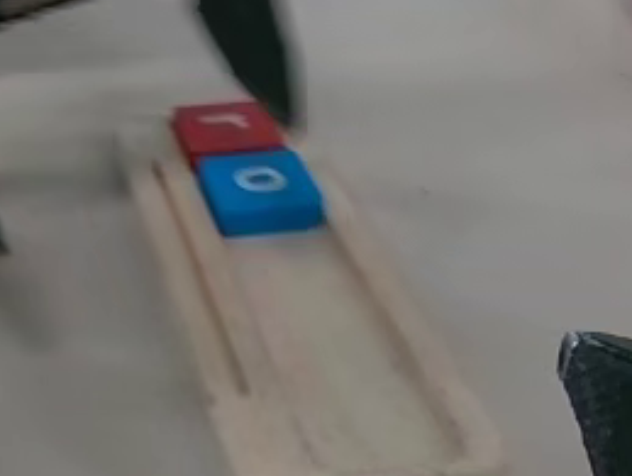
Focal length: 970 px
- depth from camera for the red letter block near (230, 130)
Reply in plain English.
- Seen from the camera, the red letter block near (230, 130) lies at a depth of 306 mm.
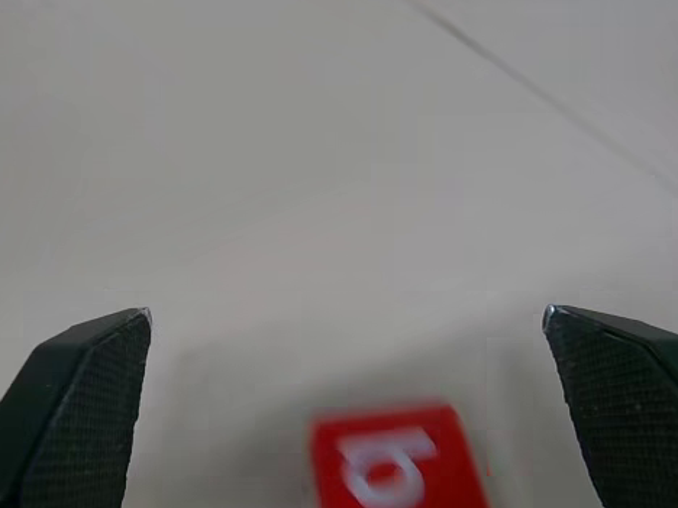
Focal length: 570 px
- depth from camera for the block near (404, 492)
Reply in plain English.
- Seen from the camera, the block near (404, 492) lies at a depth of 103 mm.
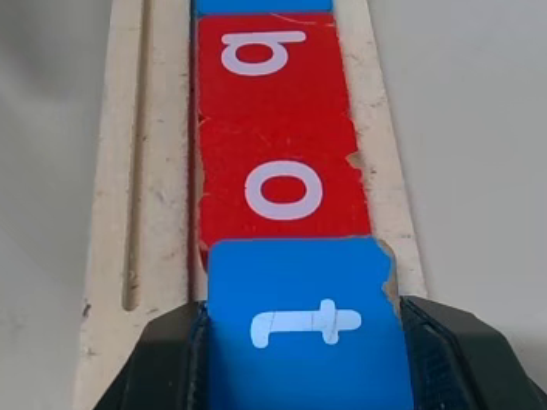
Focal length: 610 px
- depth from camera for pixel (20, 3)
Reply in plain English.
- Seen from the camera, pixel (20, 3) lies at a depth of 156 mm.
